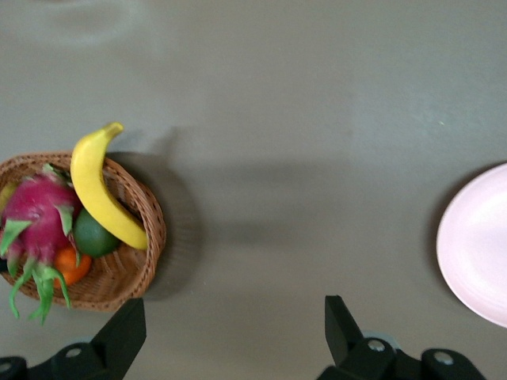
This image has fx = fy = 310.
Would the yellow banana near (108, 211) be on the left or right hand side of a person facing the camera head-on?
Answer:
right
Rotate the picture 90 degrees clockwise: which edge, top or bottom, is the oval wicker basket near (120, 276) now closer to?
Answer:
top
